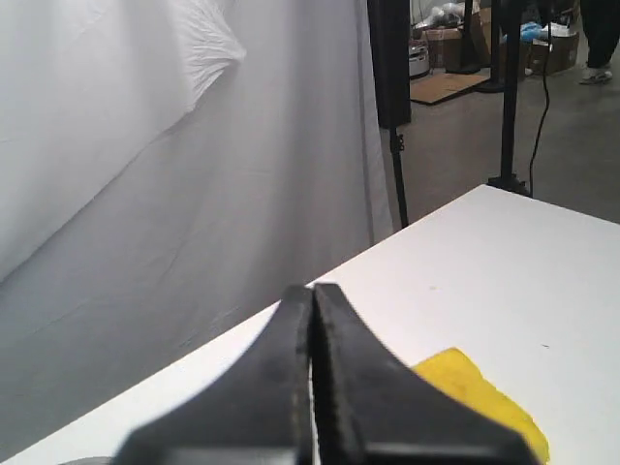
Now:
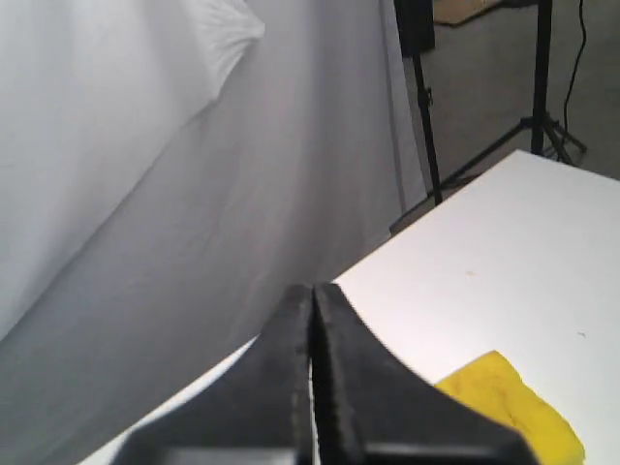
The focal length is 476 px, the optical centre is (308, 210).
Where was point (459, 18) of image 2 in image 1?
[434, 98]
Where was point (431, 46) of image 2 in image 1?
[407, 119]
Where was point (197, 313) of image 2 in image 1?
[145, 342]
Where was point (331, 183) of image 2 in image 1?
[301, 220]
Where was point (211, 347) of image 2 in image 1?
hidden
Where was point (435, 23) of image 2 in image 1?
[411, 101]
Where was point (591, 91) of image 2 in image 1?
[555, 168]
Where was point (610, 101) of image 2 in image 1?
[573, 177]
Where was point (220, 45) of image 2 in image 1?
[202, 62]
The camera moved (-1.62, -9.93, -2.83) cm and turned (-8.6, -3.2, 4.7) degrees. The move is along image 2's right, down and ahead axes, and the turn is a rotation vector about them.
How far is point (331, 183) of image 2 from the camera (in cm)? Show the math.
Match in image 1: (301, 220)
Lens distortion: small
Corrected for the turn = (301, 220) rotated by (8.6, 3.2, -4.7) degrees = (326, 148)
Shift in y = 148 - 183 = -35 px
Pixels from centre = 148 - 210 = -62 px
Depth = (focal length * move down - pixels from centre * move ahead) / shift = (476 * (-9.93) - (-62) * (-2.83)) / (-35) = (-4726.68 - 175.46) / (-35) = -4902.14 / (-35) = 140.1 cm
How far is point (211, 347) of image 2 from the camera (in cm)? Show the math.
Match in image 1: hidden, so can't triangulate
Depth by eye ≈ 130.5 cm
